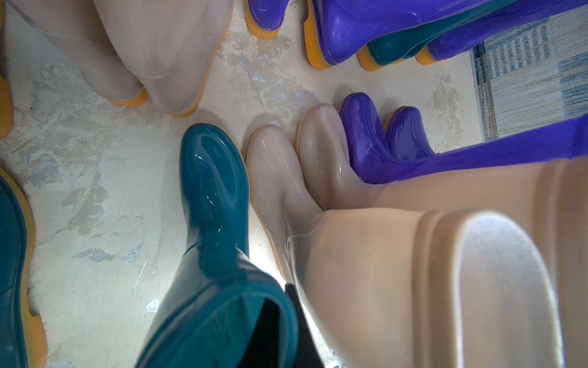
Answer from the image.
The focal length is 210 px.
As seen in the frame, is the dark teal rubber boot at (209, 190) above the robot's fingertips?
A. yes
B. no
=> A
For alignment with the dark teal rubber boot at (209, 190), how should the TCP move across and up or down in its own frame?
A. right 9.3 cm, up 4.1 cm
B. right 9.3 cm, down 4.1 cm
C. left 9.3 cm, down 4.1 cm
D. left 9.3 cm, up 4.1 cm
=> C
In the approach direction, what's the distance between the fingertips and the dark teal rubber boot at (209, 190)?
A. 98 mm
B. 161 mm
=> B
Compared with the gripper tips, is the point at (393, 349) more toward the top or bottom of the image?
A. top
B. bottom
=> B
